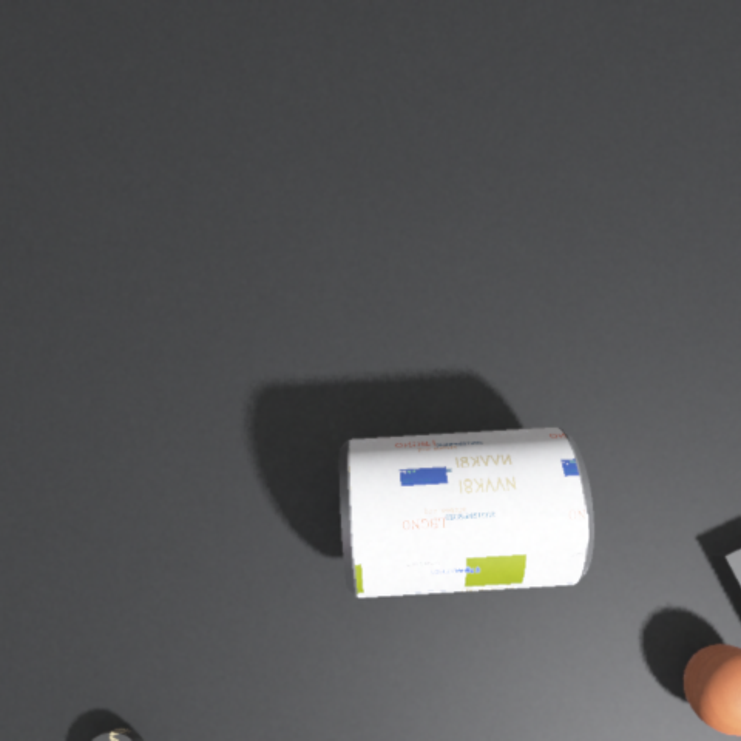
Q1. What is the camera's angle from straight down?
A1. Approx. 13°

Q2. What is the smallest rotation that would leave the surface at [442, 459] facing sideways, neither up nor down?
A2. Approx. 52°

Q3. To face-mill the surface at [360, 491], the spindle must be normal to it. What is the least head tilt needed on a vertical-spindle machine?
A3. Approx. 15°

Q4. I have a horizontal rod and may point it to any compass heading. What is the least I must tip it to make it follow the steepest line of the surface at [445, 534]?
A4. Approx. 17°

